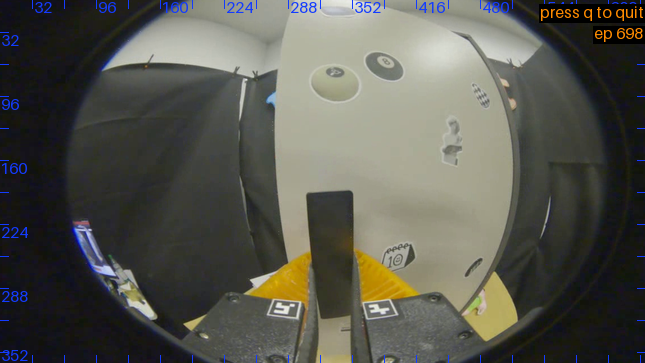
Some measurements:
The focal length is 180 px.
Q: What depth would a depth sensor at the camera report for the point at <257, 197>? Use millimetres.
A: Approx. 1135 mm
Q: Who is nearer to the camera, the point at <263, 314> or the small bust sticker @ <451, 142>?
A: The point at <263, 314>
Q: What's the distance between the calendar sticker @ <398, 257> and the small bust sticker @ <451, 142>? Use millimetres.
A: Approx. 177 mm
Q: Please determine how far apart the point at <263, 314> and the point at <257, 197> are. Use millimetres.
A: Approx. 1150 mm
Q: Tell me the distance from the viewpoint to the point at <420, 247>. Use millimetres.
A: Approx. 193 mm
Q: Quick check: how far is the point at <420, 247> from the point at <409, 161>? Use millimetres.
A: Approx. 123 mm
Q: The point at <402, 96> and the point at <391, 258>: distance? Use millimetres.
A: Approx. 212 mm
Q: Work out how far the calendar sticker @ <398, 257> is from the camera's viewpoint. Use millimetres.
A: Approx. 188 mm
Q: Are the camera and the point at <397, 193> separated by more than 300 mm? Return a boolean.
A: False
